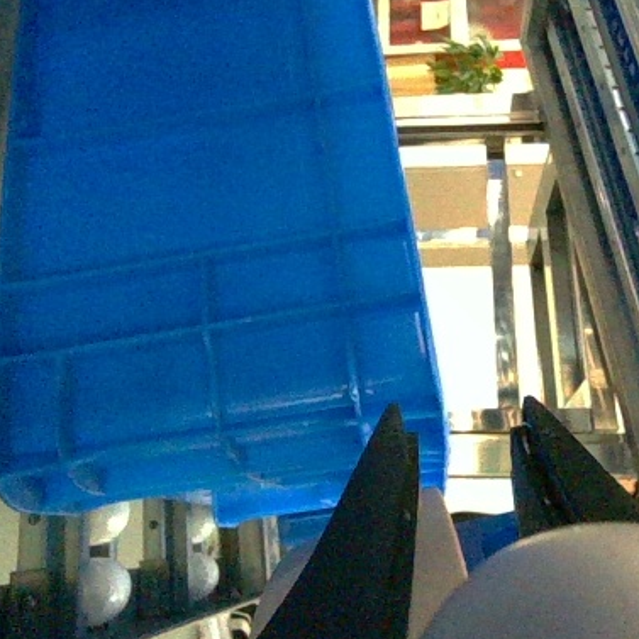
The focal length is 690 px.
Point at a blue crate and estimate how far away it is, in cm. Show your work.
Pixel: (211, 187)
Edges: (4, 186), (404, 186)
Span in pixels = 404 - 4 = 400 px
True span ≈ 15.1 cm
Depth = focal length · true span / span in pixels = 690 · 15.1 / 400 = 26.0 cm
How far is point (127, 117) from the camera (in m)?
0.269
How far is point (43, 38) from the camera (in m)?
0.286
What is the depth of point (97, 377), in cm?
23.1
